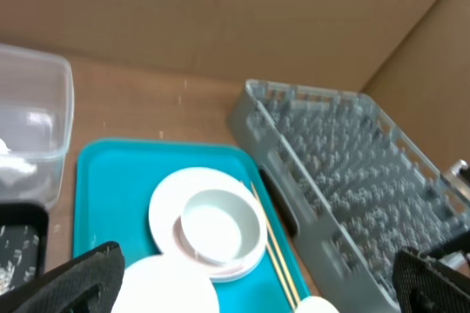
Judged from the camera's view, is the sentence 'the small white round cup at (220, 220) is not on the gripper's right' false or true?
[A] false
[B] true
Answer:
B
Suppose someone nudged the small white round cup at (220, 220) farther from the gripper. In the camera's view, would it shift right or left?
[A] left
[B] right
Answer:
A
